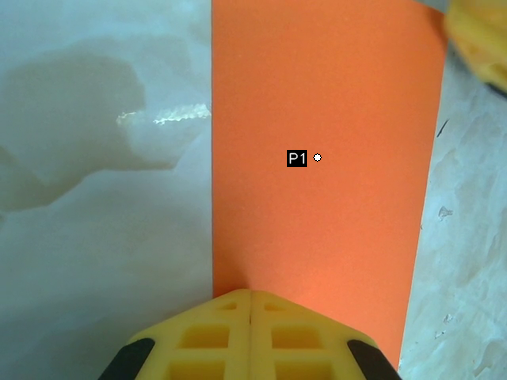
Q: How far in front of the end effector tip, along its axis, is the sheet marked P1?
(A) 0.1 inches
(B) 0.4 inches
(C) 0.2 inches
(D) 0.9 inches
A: D
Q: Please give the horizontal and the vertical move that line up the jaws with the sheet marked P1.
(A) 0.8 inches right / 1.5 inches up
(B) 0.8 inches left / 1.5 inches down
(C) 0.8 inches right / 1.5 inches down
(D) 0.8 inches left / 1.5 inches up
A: A
